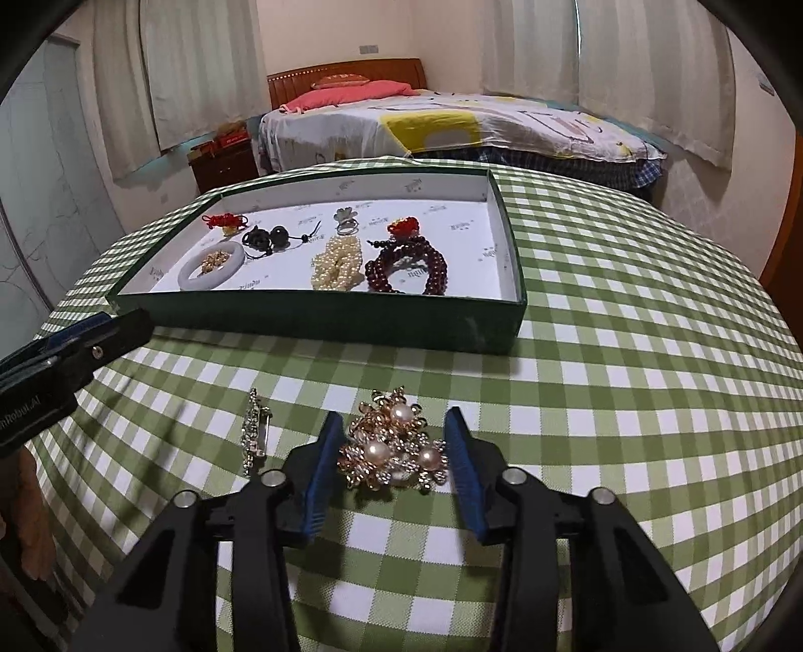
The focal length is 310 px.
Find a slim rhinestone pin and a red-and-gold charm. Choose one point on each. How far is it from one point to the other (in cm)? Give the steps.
Slim rhinestone pin: pixel (252, 430), depth ≈ 12.8 cm
Red-and-gold charm: pixel (403, 227), depth ≈ 23.2 cm
Gap in the image plane ≈ 15.1 cm
Depth gap = 23.2 - 12.8 = 10.4 cm
Straight-line distance = sqrt(gap in the image plane^2 + depth gap^2) = sqrt(15.1^2 + 10.4^2) = 18.3 cm
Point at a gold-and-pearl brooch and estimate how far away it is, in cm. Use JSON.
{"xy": [393, 448], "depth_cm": 11.5}
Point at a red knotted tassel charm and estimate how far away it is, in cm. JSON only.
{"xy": [225, 221], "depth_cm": 27.5}
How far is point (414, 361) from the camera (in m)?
0.154
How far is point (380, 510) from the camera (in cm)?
10.6
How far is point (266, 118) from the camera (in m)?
1.600
